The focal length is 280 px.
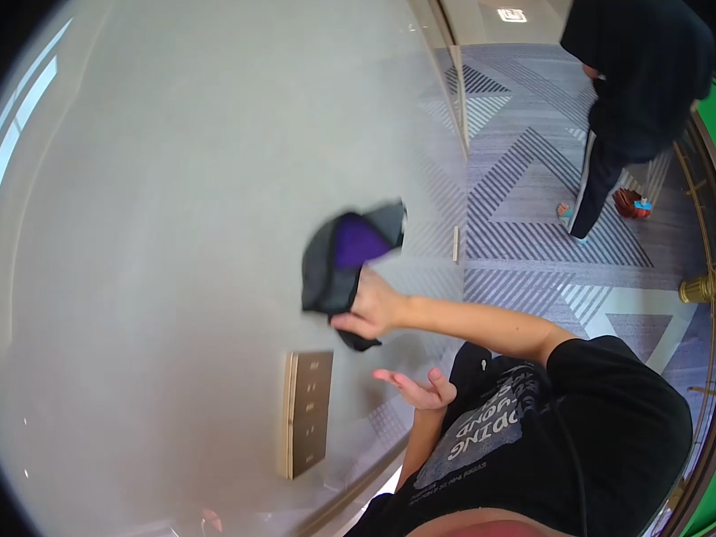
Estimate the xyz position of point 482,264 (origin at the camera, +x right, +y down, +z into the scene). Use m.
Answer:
(0.726, -0.031, 1.500)

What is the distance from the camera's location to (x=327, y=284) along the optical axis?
0.299 m

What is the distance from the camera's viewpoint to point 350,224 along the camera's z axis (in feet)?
1.033

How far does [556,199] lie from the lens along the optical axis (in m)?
1.325

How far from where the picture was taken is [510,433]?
0.208m

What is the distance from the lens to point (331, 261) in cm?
29.4

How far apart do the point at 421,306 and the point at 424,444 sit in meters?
0.245

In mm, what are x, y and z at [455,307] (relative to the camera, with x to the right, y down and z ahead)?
(143, 57, 387)

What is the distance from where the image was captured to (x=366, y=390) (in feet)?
1.566

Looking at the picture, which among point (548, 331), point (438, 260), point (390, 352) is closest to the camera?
point (548, 331)

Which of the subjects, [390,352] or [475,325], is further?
[390,352]

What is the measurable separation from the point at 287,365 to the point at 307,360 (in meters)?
0.027

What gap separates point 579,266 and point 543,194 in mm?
491

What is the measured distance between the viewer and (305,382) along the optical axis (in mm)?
302

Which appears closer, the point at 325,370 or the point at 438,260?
the point at 325,370

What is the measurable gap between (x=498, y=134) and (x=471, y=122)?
286 millimetres

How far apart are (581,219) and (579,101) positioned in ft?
4.119

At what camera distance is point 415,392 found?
325 mm

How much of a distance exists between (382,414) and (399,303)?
470 mm

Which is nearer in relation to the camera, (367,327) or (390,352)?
(367,327)

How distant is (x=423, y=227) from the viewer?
1766 millimetres

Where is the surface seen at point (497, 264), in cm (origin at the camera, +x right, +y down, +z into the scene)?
(80.9, -2.9, 145.8)

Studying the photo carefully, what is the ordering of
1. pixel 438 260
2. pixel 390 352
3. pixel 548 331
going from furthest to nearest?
pixel 438 260 > pixel 390 352 > pixel 548 331
